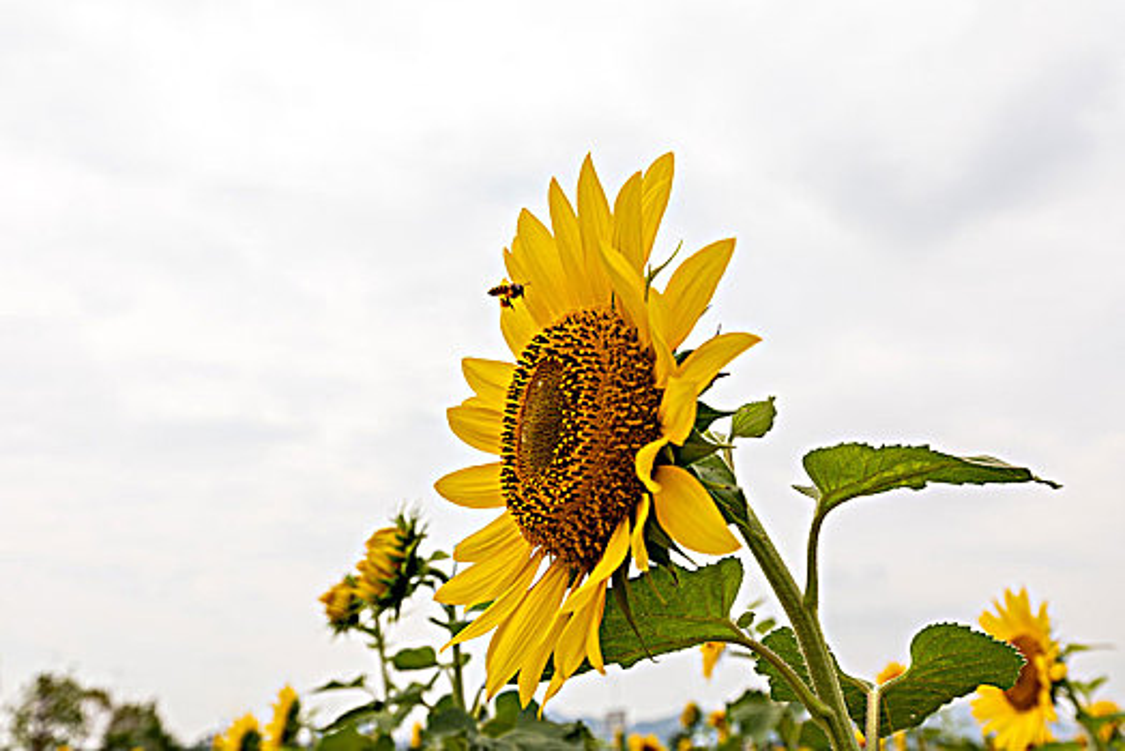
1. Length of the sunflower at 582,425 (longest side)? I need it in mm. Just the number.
202
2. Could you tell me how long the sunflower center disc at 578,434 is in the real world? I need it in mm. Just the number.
93
